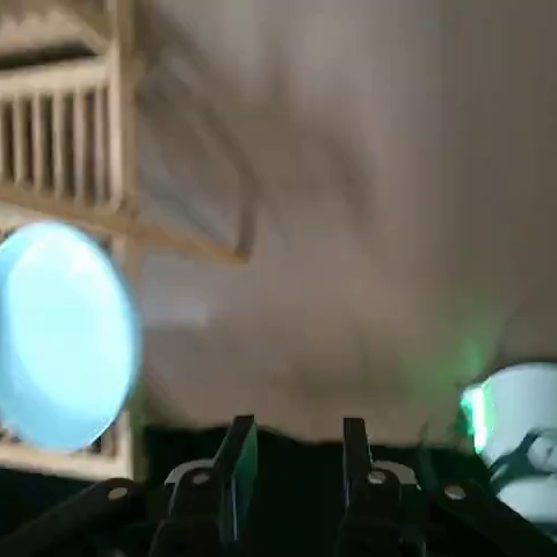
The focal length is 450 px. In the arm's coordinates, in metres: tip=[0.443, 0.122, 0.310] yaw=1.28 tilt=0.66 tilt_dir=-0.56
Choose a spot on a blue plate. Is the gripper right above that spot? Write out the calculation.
Blue plate: pixel (57, 322)
Where the gripper would land: (389, 97)
Gap right in the picture ≈ -0.256 m
Gap up in the picture ≈ -0.142 m
Picture right, in the arm's axes = (cos(yaw), sin(yaw)) = (cos(1.28), sin(1.28)) = (0.287, 0.958)
Picture up, in the arm's axes = (-sin(yaw), cos(yaw)) = (-0.958, 0.287)
Move = gap right * picture right + gap up * picture up = -0.256 * (0.287, 0.958) + (-0.142) * (-0.958, 0.287) = (0.063, -0.286) m
Target = tip + move = (0.443, 0.122) + (0.063, -0.286) = (0.506, -0.164) m
Length of the move = sqrt(0.063^2 + (-0.286)^2) = 0.293 m
Lined up (within 0.02 m)? 0.293 >= 0.02, so no
